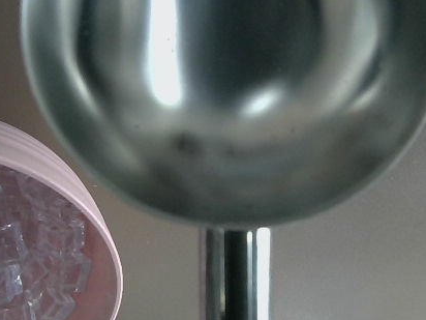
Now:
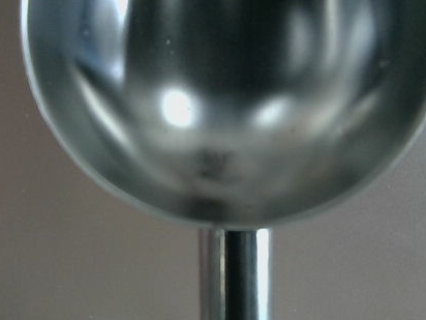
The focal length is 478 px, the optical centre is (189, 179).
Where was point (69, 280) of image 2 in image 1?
[166, 300]
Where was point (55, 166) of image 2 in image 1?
[176, 227]
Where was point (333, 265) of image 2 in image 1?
[364, 294]
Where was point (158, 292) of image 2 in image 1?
hidden
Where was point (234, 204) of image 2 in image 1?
moved
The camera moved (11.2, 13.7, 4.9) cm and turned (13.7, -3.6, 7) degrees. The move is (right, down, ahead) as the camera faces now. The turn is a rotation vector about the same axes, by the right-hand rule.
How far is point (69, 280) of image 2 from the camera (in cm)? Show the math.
In image 1: (166, 300)
Lens distortion: small
Corrected for the turn = (166, 300) rotated by (-13.7, 3.6, -7) degrees = (219, 432)
Parallax in y = 432 - 280 = 152 px
Pixels from centre = 432 - 179 = 253 px
Depth = (focal length × move down - pixels from centre × move ahead) / parallax = (478 × 13.7 - 253 × 4.9) / 152 = (6548.6 - 1239.7) / 152 = 5308.9 / 152 = 34.9 cm
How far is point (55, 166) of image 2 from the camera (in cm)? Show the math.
In image 1: (176, 227)
Lens distortion: small
Corrected for the turn = (176, 227) rotated by (-13.7, 3.6, -7) degrees = (220, 347)
Parallax in y = 347 - 166 = 181 px
Pixels from centre = 347 - 179 = 168 px
Depth = (focal length × move down - pixels from centre × move ahead) / parallax = (478 × 13.7 - 168 × 4.9) / 181 = (6548.6 - 823.2) / 181 = 5725.4 / 181 = 31.6 cm
